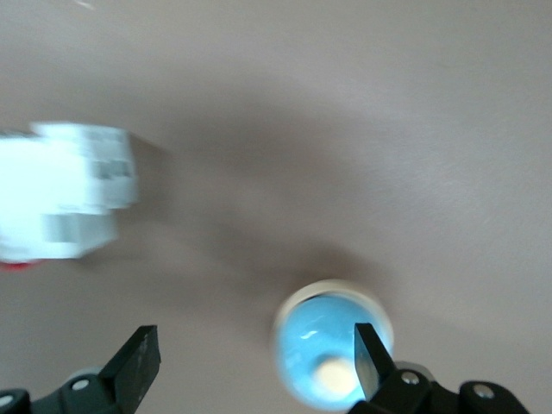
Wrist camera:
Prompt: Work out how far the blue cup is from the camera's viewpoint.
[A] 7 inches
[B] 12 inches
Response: [A] 7 inches

